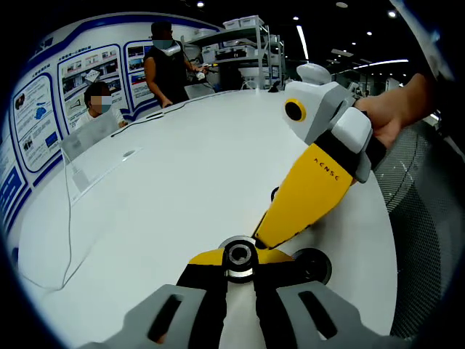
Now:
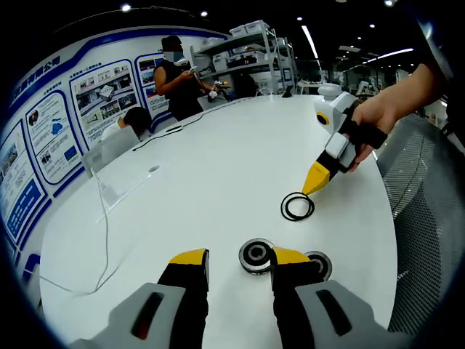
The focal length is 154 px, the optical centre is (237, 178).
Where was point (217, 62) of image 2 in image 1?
[206, 53]
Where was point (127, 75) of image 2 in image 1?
[114, 60]
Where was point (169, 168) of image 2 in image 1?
[144, 152]
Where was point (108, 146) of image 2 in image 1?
[87, 132]
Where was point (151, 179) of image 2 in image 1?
[125, 164]
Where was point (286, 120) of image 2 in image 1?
[272, 111]
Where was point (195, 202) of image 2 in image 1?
[167, 188]
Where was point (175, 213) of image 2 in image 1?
[144, 200]
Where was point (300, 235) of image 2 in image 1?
hidden
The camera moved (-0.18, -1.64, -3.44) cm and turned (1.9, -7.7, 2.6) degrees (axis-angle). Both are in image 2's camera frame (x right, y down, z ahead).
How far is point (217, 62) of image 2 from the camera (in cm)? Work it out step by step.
Match in image 1: (206, 53)
Lens distortion: too large to triangulate
Depth ≈ 215.4 cm
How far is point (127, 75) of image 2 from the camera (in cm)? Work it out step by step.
Match in image 1: (114, 60)
Lens distortion: too large to triangulate
Depth ≈ 133.5 cm
